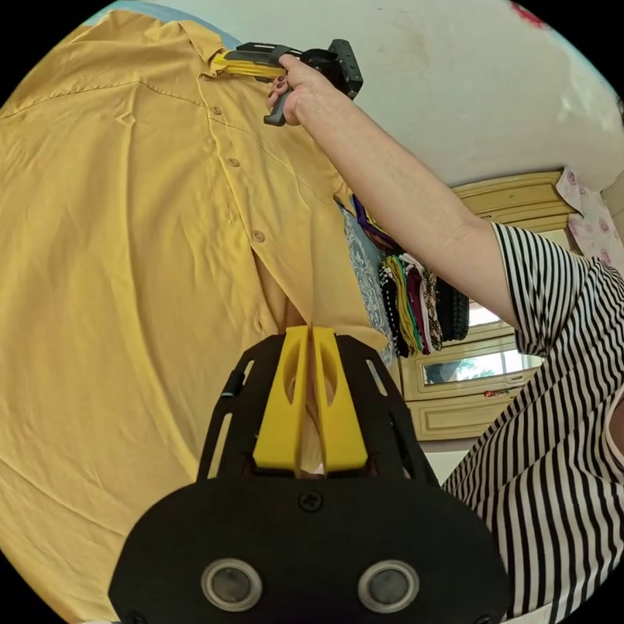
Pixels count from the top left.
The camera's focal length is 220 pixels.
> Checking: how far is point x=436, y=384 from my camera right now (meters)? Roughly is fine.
~1.59 m
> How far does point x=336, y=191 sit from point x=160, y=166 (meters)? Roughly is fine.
~0.53 m
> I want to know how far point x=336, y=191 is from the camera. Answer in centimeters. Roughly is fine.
~60 cm
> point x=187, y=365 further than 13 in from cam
no
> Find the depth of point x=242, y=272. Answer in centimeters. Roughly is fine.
~24 cm
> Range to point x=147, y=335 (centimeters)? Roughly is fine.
~14 cm
